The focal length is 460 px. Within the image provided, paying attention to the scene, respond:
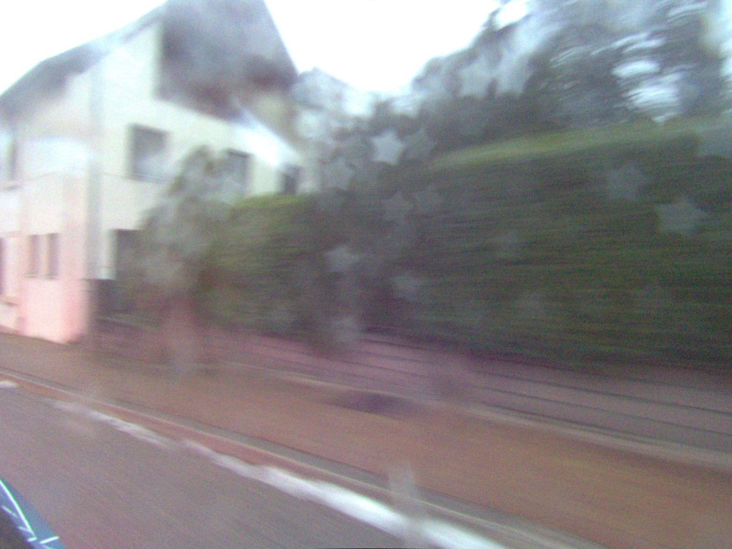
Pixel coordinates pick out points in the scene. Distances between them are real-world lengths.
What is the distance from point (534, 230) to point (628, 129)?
0.98 meters

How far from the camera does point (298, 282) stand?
5.72 meters

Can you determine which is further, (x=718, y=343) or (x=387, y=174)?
(x=387, y=174)

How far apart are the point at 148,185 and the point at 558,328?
413 inches

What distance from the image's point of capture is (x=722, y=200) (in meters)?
3.05

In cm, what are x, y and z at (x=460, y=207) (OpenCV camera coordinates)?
(90, -62, 432)

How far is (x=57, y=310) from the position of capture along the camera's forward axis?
10196 mm

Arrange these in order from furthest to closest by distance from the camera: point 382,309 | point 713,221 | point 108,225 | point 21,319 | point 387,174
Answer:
1. point 21,319
2. point 108,225
3. point 387,174
4. point 382,309
5. point 713,221

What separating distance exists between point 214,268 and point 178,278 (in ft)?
1.78

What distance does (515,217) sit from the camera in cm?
396

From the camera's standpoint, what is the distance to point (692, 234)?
3109mm

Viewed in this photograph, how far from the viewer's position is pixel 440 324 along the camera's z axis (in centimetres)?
443

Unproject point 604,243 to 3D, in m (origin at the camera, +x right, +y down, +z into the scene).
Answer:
(1.83, -0.23, 3.46)

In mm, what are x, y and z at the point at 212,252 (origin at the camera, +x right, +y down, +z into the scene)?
(-2256, -315, 6768)

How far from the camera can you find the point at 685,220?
316 centimetres

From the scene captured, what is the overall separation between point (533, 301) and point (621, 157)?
1258mm

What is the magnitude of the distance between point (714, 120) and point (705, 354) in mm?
1673

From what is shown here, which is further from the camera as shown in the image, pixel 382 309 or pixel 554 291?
pixel 382 309

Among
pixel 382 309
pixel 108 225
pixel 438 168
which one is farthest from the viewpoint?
pixel 108 225

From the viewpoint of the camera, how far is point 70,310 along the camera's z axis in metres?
9.98

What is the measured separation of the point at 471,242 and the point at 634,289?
54.8 inches

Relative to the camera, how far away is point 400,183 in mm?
4806

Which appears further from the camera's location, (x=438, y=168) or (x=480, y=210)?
(x=438, y=168)
